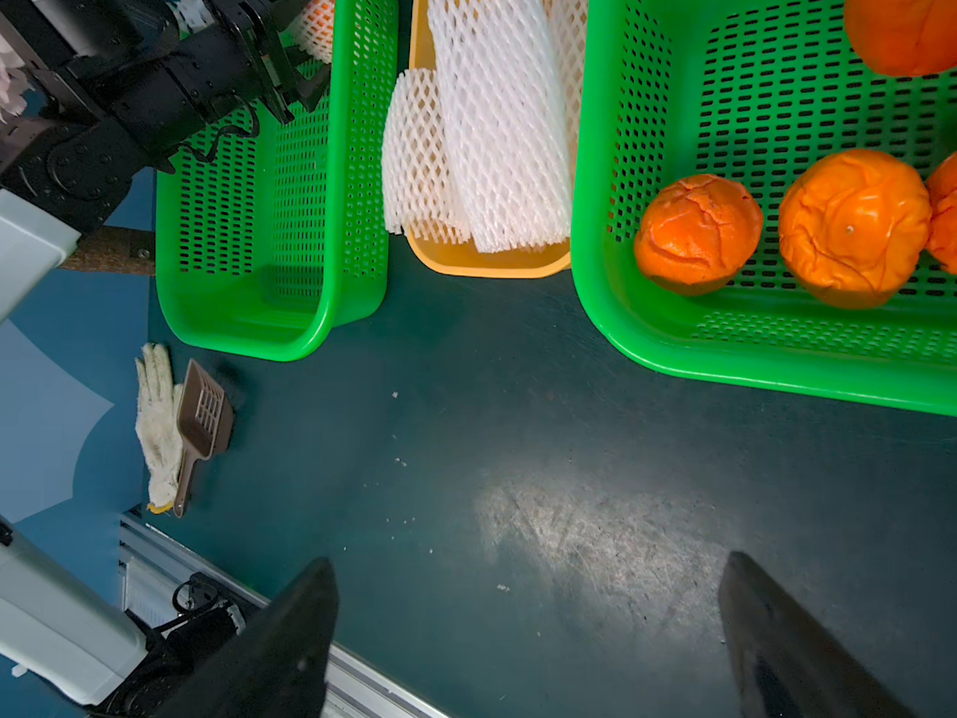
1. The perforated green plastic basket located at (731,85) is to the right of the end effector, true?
yes
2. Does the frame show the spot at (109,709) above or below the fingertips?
In the frame, the spot at (109,709) is below the fingertips.
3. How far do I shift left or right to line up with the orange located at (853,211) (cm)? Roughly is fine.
That's 17 cm right.
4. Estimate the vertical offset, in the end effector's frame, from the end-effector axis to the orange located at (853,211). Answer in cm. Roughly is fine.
It's 4 cm up in the gripper's frame.
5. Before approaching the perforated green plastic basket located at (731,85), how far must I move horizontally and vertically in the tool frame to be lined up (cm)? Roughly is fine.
You'd move 14 cm right and 9 cm up.
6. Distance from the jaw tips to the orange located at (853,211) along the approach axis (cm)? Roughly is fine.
Close to 17 cm.
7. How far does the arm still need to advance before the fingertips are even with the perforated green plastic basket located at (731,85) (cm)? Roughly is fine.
Around 28 cm forward.
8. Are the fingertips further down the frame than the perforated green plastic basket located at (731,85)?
Yes.
